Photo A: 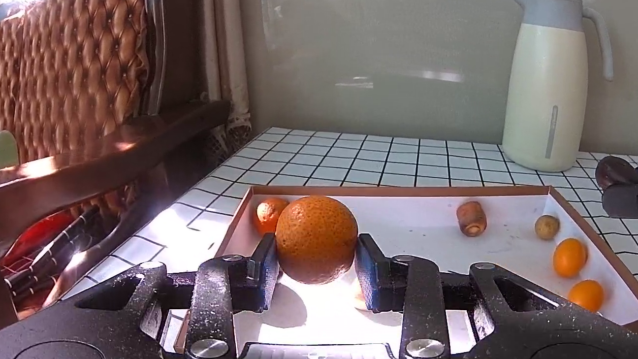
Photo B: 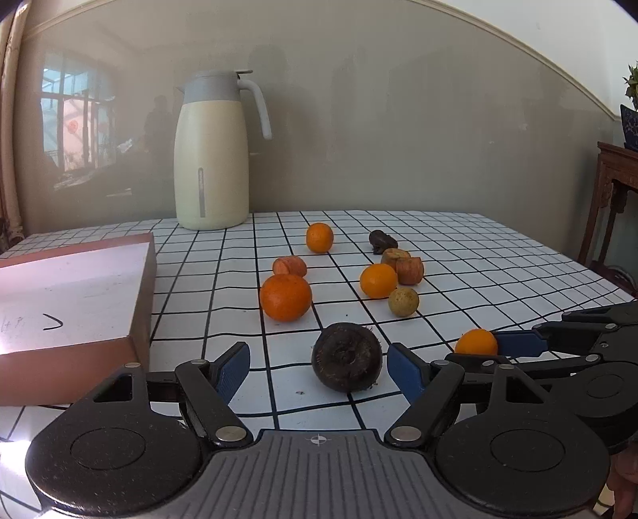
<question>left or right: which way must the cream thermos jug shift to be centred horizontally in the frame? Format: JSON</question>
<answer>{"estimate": "right"}</answer>
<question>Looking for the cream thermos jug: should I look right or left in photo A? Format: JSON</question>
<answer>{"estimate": "right"}</answer>
